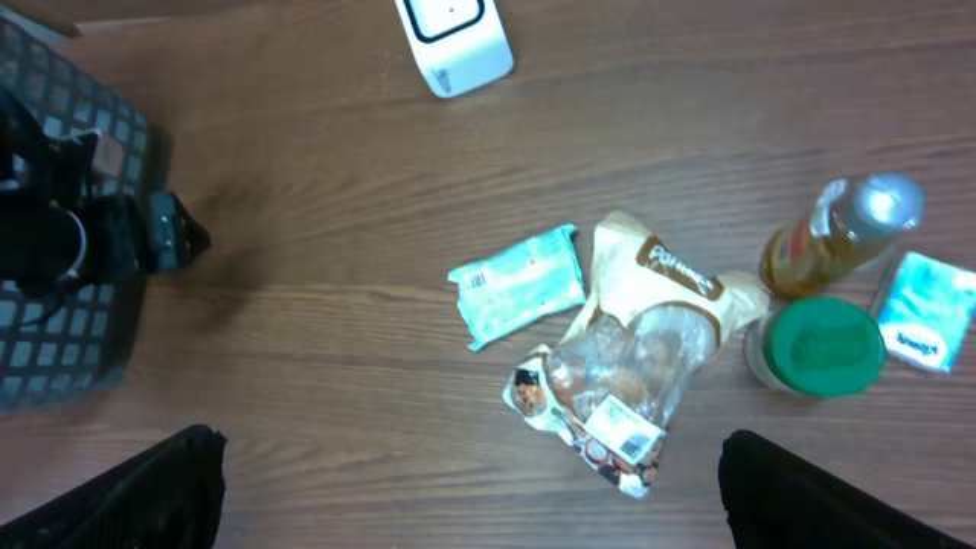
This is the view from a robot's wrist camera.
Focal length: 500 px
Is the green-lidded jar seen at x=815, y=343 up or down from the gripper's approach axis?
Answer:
It's down in the gripper's frame.
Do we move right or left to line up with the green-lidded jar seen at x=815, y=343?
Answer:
Hmm, right.
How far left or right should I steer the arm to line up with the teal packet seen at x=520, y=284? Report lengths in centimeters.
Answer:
It comes to 3.1 centimeters right.
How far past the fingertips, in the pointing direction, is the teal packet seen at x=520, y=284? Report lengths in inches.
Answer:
That'd be 12.8 inches.
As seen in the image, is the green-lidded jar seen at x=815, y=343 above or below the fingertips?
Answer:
In the image, the green-lidded jar seen at x=815, y=343 is above the fingertips.
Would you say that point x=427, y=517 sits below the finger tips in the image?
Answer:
Yes.
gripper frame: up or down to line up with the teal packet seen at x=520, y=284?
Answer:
Move the gripper down.
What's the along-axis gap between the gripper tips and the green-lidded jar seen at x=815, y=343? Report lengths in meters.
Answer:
Looks like 0.200 meters.
